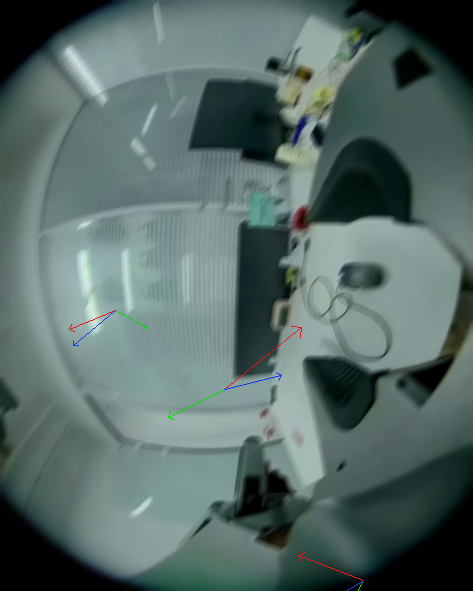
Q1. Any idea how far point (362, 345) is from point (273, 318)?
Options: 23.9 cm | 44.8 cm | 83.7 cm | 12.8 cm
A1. 44.8 cm

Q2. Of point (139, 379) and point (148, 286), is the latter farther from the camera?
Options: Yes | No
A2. No

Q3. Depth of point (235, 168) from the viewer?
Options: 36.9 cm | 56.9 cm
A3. 56.9 cm

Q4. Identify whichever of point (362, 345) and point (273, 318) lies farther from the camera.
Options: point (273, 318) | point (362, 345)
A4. point (273, 318)

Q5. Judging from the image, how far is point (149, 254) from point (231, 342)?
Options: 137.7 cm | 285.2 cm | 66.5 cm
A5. 66.5 cm

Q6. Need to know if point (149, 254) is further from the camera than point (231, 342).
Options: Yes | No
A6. No

